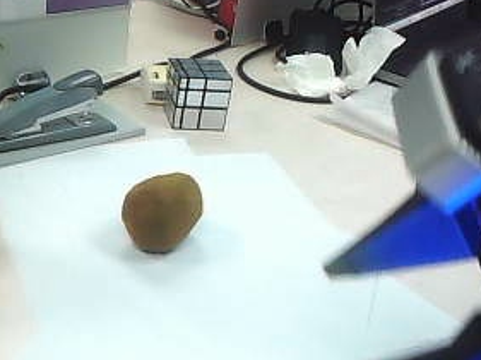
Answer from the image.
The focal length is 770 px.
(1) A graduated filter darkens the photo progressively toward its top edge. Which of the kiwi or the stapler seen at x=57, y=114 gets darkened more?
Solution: The stapler
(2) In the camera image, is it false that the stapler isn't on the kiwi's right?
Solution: No
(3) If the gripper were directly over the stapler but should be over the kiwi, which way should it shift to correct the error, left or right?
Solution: Right
